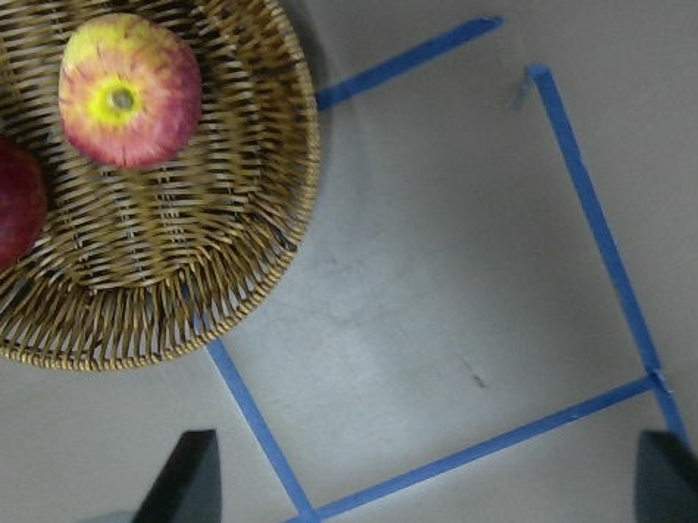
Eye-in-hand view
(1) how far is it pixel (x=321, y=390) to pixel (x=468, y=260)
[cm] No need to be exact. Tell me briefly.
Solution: Straight-line distance, pixel (x=321, y=390) to pixel (x=468, y=260): 12 centimeters.
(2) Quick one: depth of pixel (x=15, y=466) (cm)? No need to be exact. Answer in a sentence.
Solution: In this image, the depth of pixel (x=15, y=466) is roughly 43 centimeters.
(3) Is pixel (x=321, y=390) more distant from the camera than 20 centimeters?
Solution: yep
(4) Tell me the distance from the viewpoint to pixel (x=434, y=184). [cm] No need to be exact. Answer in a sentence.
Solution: From the viewpoint of this photo, pixel (x=434, y=184) is 38 centimeters away.
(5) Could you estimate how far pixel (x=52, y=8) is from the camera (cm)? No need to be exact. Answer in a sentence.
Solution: Pixel (x=52, y=8) has a depth from the camera of 35 centimeters.
